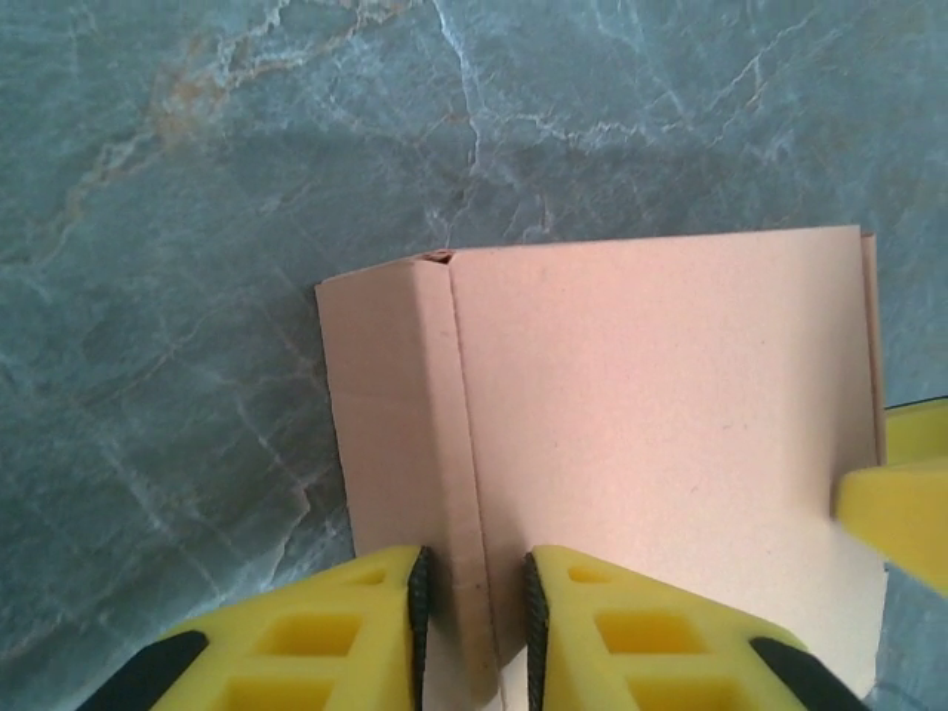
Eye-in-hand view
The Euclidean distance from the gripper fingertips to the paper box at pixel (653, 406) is 4.7 centimeters.
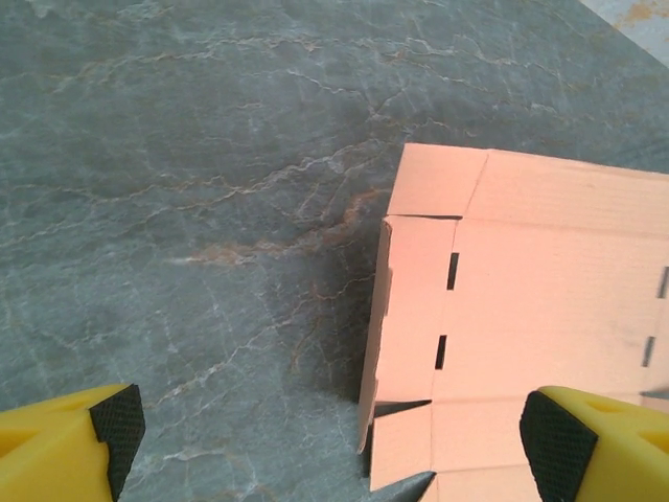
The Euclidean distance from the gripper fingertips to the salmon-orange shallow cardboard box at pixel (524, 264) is 17.3 centimeters.
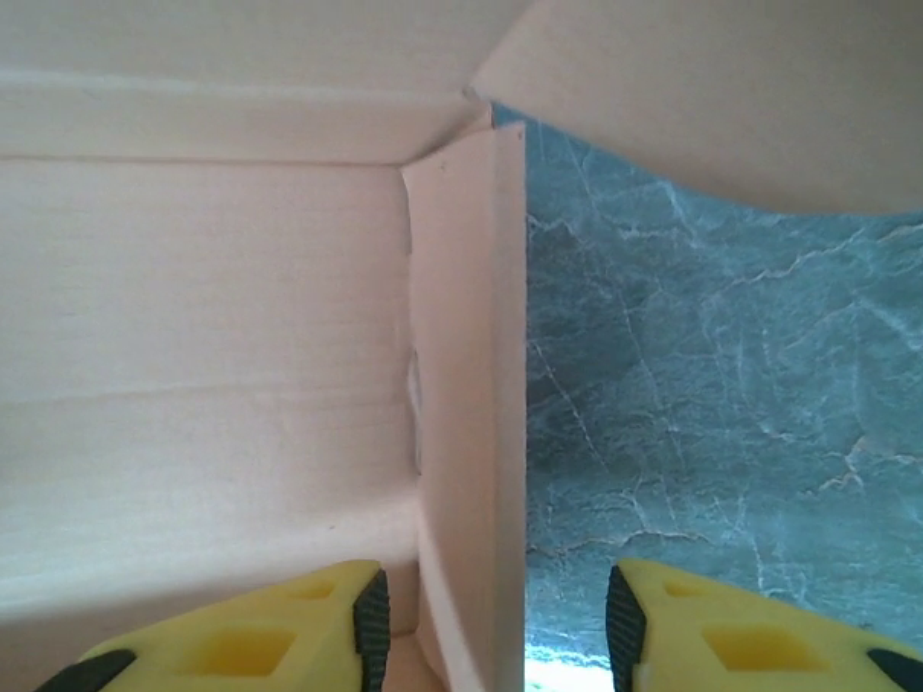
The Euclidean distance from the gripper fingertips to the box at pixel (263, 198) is 8.4 centimeters.
